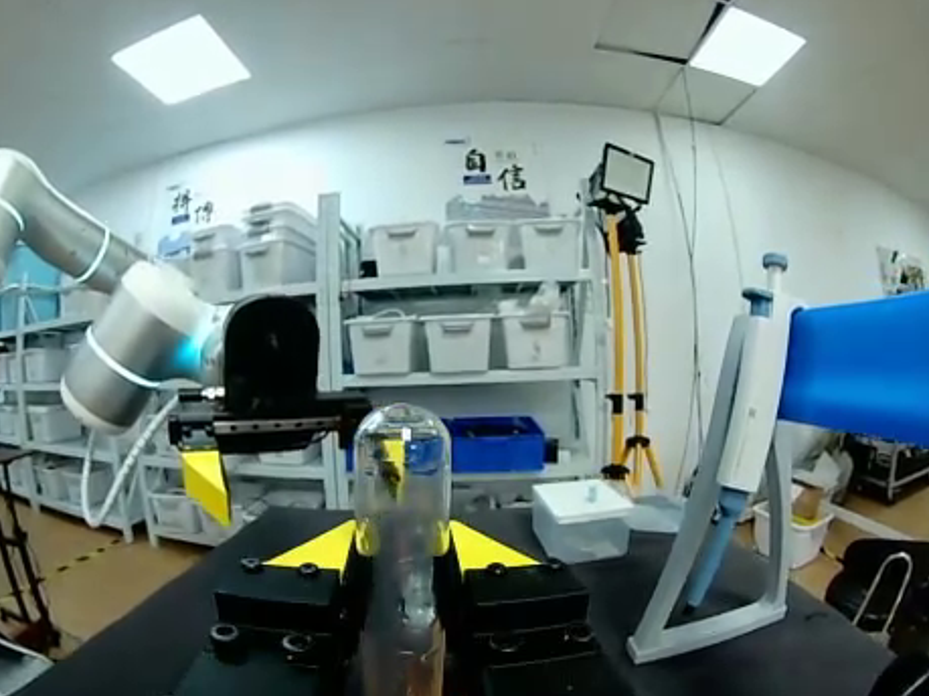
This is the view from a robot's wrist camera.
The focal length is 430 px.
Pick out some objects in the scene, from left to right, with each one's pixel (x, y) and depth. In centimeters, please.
white storage bin: [47, 365]; 214.7 cm
white storage bin: [51, 423]; 219.7 cm
white storage bin: [51, 482]; 218.3 cm
white storage bin: [171, 510]; 195.2 cm
white plastic box: [213, 268]; 194.3 cm
white storage bin: [278, 257]; 187.6 cm
white storage bin: [306, 456]; 196.1 cm
white storage bin: [381, 344]; 176.1 cm
white storage bin: [397, 247]; 179.6 cm
white metal shelf: [426, 282]; 178.8 cm
white storage bin: [456, 342]; 170.7 cm
white storage bin: [474, 245]; 179.1 cm
blue plastic bin: [478, 444]; 170.1 cm
white storage bin: [535, 340]; 168.3 cm
white storage bin: [553, 243]; 171.9 cm
white plastic box: [577, 520]; 43.8 cm

